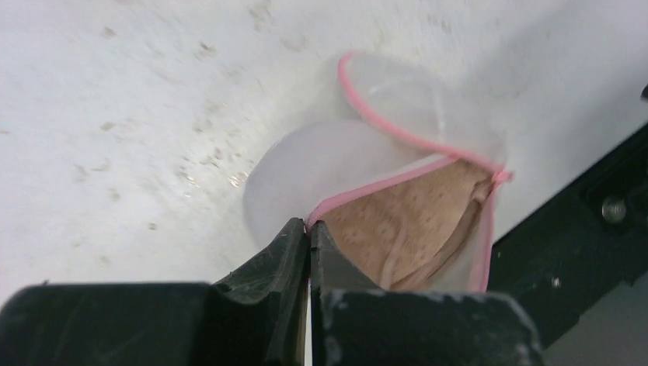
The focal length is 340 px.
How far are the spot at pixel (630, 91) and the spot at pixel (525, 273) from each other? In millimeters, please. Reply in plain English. The spot at pixel (525, 273) lies at a distance from the spot at pixel (630, 91) of about 241 mm.
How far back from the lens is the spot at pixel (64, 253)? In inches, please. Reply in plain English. The spot at pixel (64, 253) sits 13.1 in from the camera.
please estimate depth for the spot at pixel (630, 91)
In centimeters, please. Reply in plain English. The range from the camera to the spot at pixel (630, 91) is 38.6 cm.
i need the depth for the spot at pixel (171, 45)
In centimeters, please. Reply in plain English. From the viewpoint of this photo, the spot at pixel (171, 45) is 33.6 cm away.
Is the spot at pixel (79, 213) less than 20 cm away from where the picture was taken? Nope
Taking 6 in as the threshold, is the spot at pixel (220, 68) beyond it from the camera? Yep
